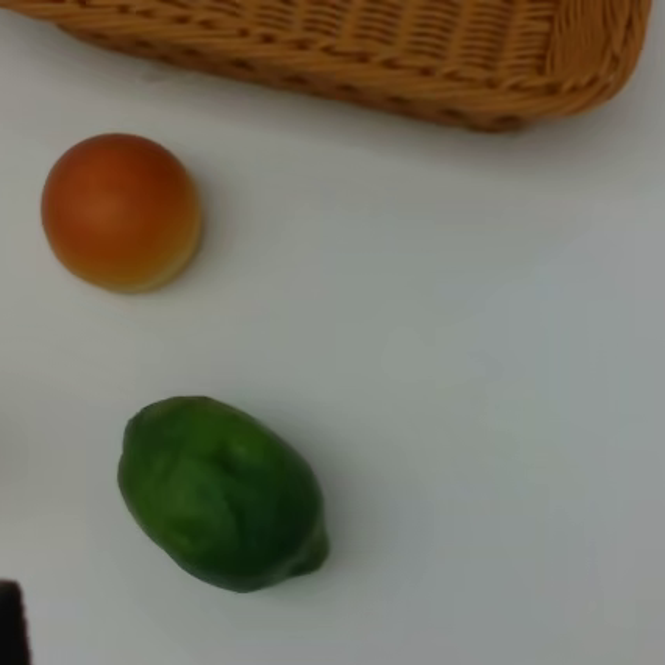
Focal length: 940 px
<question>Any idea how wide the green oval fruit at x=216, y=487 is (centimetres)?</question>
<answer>Maybe 5.6 cm.</answer>
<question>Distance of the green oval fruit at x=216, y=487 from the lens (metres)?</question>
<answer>Looks like 0.321 m.</answer>
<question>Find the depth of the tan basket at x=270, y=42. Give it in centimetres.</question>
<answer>Maybe 37.9 cm.</answer>
